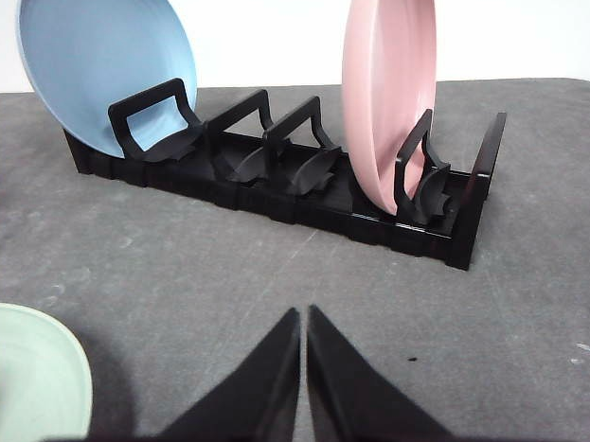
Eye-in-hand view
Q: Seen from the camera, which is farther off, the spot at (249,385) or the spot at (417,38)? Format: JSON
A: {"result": "spot at (417,38)"}
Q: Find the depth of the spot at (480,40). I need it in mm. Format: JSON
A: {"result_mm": 653}
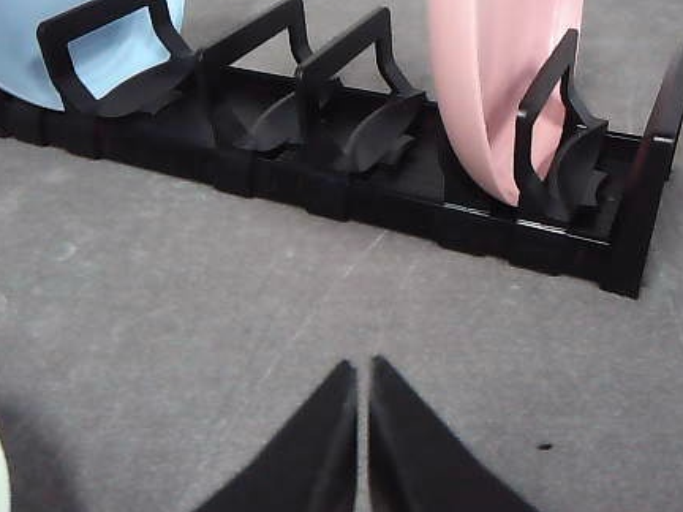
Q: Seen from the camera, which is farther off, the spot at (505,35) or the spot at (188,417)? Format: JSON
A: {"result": "spot at (505,35)"}
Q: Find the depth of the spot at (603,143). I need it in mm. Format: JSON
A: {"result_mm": 392}
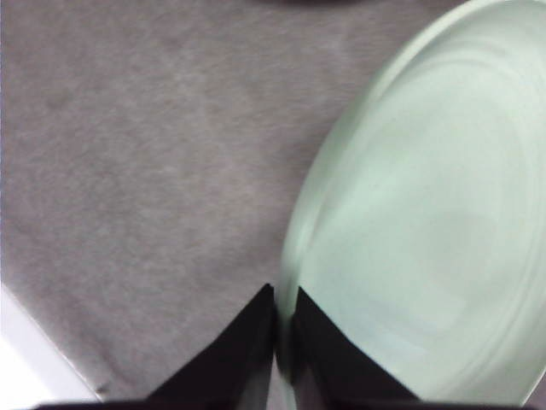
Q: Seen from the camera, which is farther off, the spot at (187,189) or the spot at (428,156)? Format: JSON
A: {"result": "spot at (187,189)"}
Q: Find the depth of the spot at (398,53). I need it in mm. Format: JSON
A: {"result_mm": 115}
